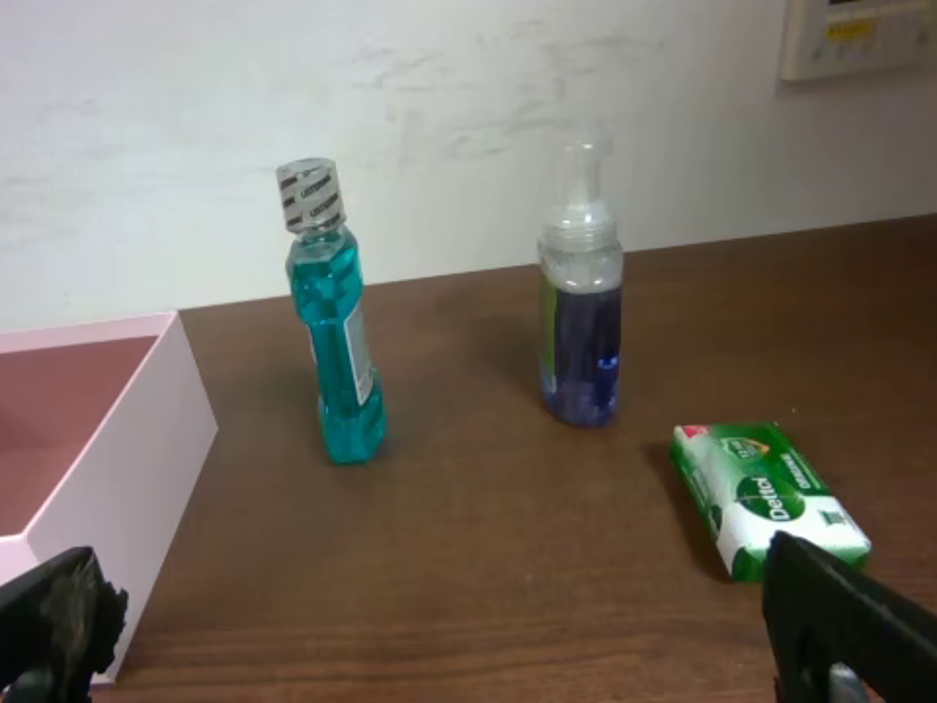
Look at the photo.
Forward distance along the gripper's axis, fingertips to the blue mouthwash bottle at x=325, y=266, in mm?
Close to 243 mm.
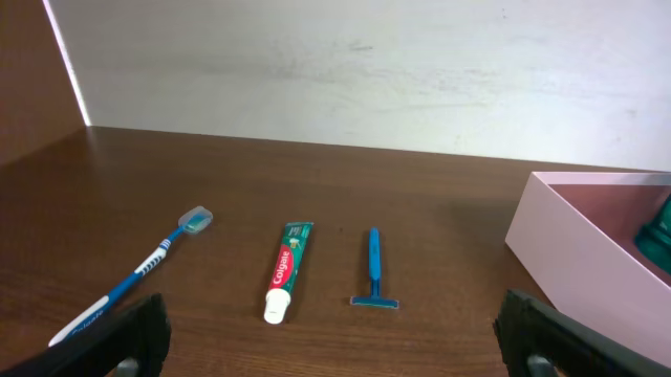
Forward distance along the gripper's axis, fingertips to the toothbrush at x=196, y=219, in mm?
Close to 264 mm.
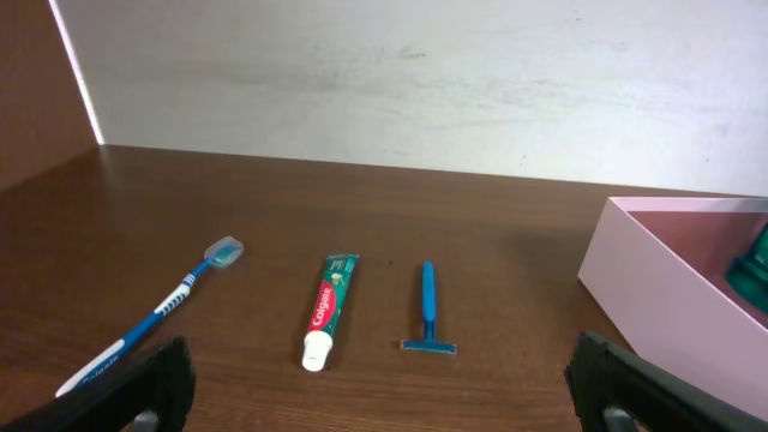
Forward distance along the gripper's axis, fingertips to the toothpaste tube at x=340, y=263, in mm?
Close to 250 mm.
